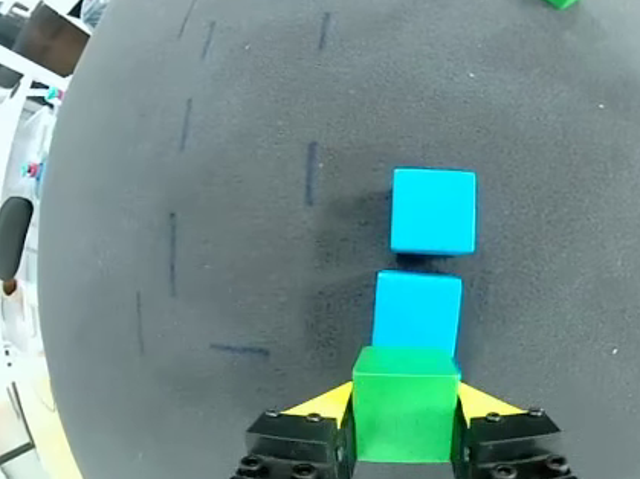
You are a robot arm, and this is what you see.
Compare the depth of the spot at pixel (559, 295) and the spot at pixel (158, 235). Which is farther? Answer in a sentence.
The spot at pixel (158, 235) is the more distant one.
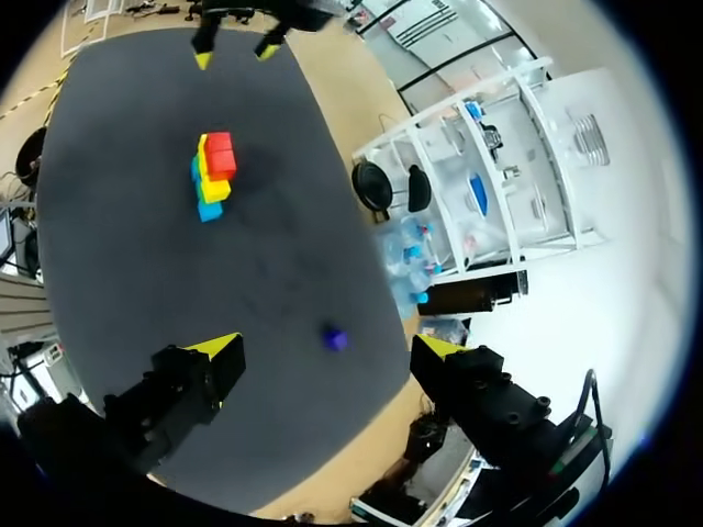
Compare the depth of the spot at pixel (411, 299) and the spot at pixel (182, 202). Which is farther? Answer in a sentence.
The spot at pixel (411, 299) is the more distant one.
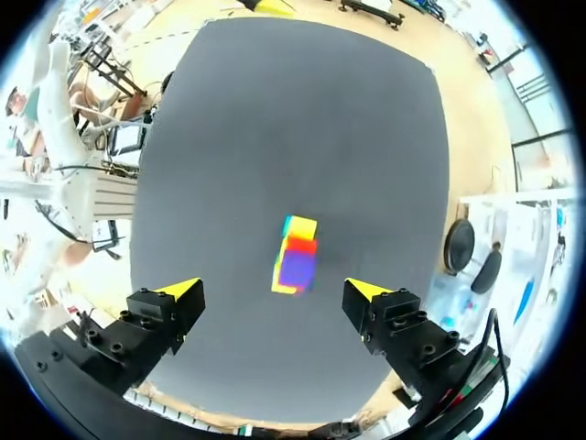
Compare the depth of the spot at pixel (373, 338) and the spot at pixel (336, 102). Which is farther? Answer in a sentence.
The spot at pixel (336, 102) is the more distant one.
